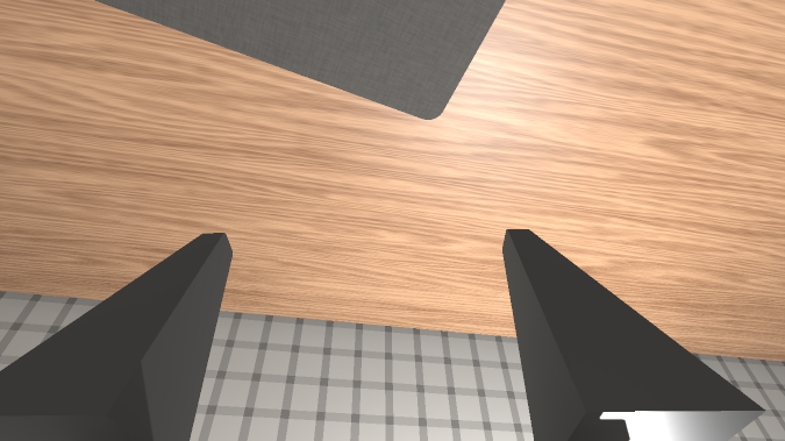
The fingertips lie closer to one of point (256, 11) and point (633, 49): point (256, 11).
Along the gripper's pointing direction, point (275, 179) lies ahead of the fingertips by 30 centimetres.
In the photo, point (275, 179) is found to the left of the gripper.
